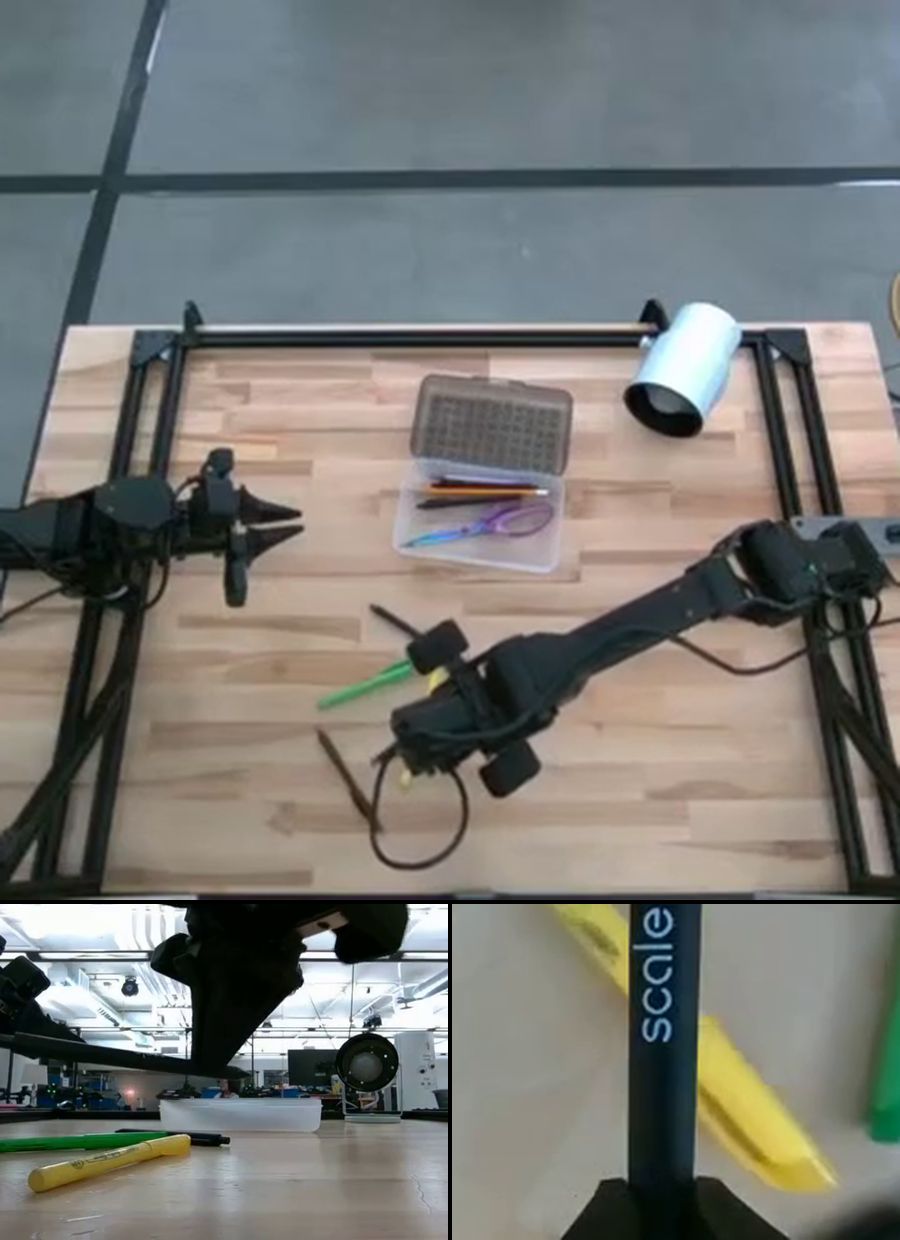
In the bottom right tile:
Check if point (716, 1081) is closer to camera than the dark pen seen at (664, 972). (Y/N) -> N
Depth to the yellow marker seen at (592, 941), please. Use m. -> 0.148 m
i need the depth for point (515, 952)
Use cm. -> 14.9 cm
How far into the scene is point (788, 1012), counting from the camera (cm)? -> 17.2 cm
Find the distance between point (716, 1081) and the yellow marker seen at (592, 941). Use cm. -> 4.1 cm
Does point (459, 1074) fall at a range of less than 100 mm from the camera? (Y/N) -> N
